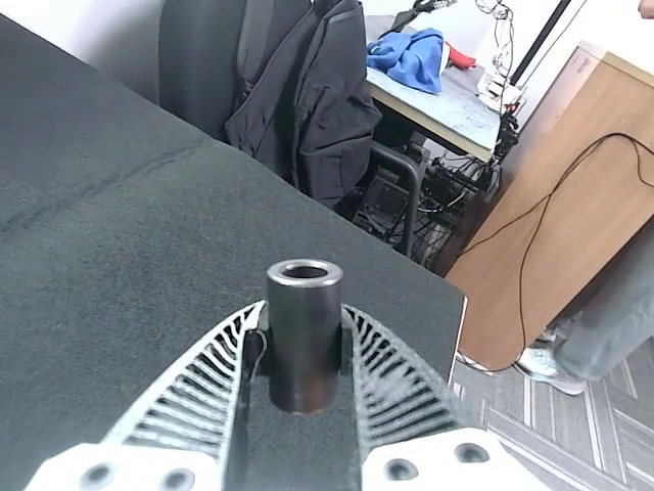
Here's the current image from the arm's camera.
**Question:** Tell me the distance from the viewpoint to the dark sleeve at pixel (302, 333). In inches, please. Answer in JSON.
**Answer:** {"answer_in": 4.6}

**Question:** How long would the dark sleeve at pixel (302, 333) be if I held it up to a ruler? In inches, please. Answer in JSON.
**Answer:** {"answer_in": 1.6}

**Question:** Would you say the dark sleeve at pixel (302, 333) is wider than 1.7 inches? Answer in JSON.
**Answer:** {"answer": false}

